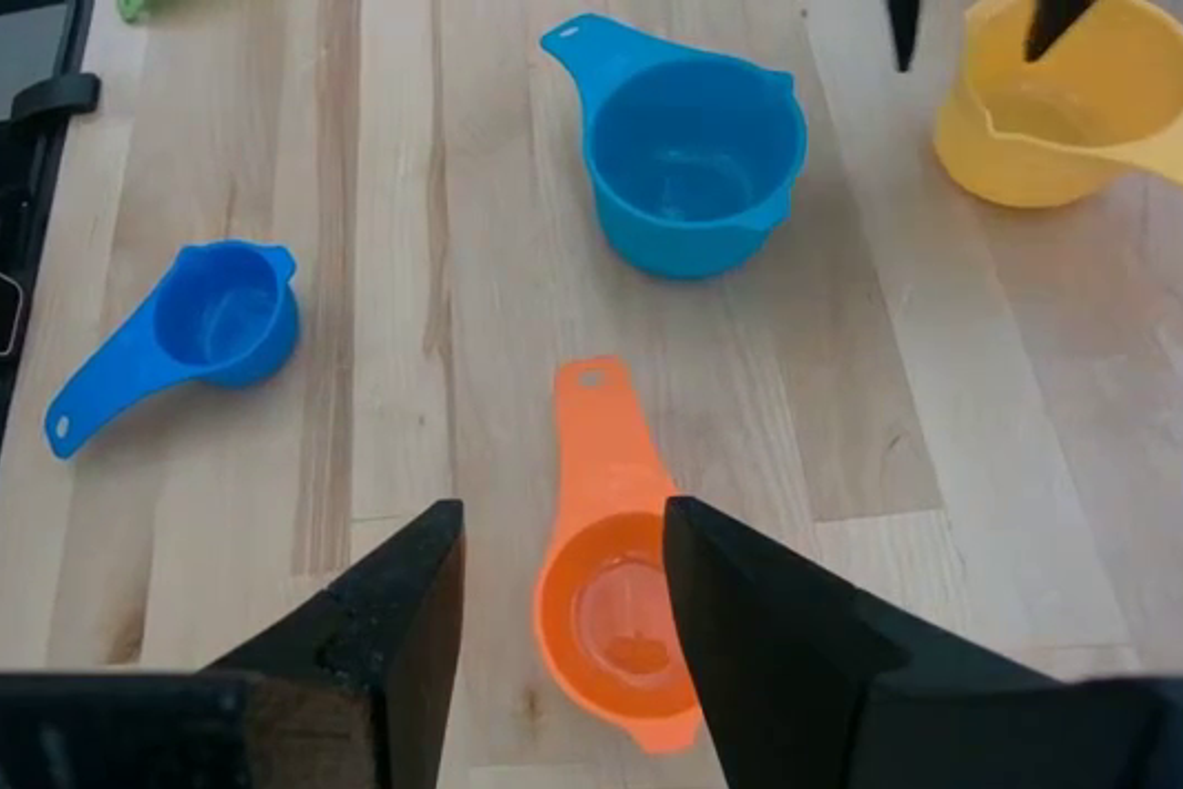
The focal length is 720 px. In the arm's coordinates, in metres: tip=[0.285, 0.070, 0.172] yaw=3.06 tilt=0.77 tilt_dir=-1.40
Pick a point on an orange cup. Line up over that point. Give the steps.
Orange cup: pixel (605, 630)
Where the gripper would land: (627, 621)
Error right in the image ≈ -0.009 m
Error up in the image ≈ -0.003 m
Image right, in the arm's axes = (cos(yaw), sin(yaw)) = (cos(3.06), sin(3.06)) = (-0.997, 0.082)
Image up, in the arm's axes = (-sin(yaw), cos(yaw)) = (-0.082, -0.997)
Move = error right · image right + error up · image up = -0.009 · (-0.997, 0.082) + (-0.003) · (-0.082, -0.997) = (0.009, 0.002) m
Target = tip + move = (0.285, 0.070) + (0.009, 0.002) = (0.294, 0.072) m
Distance to move = √(0.009² + 0.002²) = 0.009 m
Lined up before the move (within 0.02 m)? 0.009 < 0.02, so yes
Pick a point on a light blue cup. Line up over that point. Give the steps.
Light blue cup: pixel (694, 120)
Where the gripper would land: (627, 621)
Error right in the image ≈ 0.042 m
Error up in the image ≈ 0.207 m
Image right, in the arm's axes = (cos(yaw), sin(yaw)) = (cos(3.06), sin(3.06)) = (-0.997, 0.082)
Image up, in the arm's axes = (-sin(yaw), cos(yaw)) = (-0.082, -0.997)
Move = error right · image right + error up · image up = 0.042 · (-0.997, 0.082) + 0.207 · (-0.082, -0.997) = (-0.059, -0.203) m
Target = tip + move = (0.285, 0.070) + (-0.059, -0.203) = (0.226, -0.133) m
Distance to move = √((-0.059)² + (-0.203)²) = 0.211 m
Lined up before the move (within 0.02 m)? 0.211 ≥ 0.02, so no
